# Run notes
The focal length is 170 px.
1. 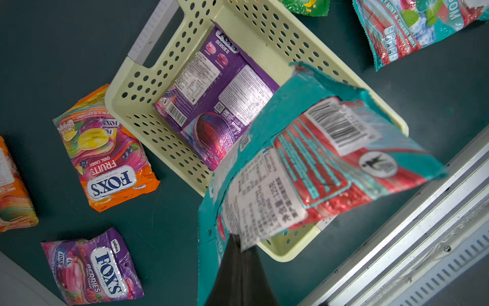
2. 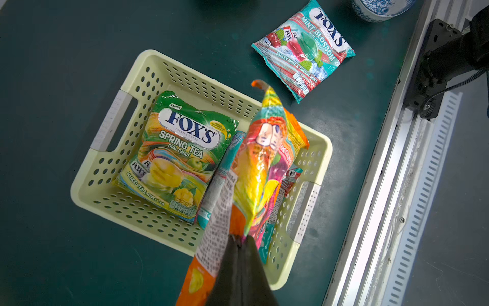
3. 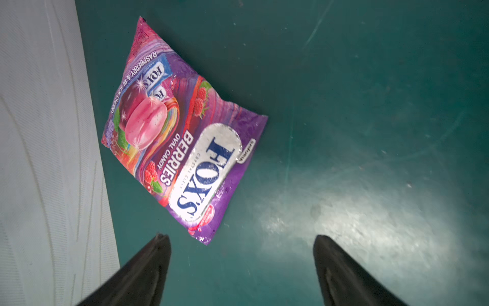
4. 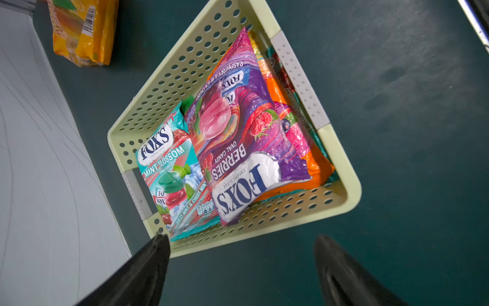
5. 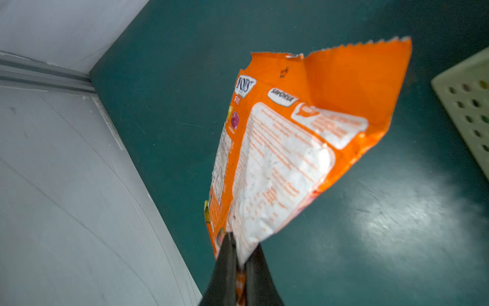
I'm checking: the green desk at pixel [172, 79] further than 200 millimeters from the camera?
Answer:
Yes
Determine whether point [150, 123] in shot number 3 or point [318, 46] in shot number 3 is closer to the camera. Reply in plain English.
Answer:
Of point [150, 123] in shot number 3 and point [318, 46] in shot number 3, the shallower in depth is point [318, 46] in shot number 3.
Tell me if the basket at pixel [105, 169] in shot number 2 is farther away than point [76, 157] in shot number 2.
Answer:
No
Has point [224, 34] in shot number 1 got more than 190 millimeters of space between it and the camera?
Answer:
Yes
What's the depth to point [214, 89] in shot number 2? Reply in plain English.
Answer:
The range from the camera to point [214, 89] in shot number 2 is 251 millimeters.
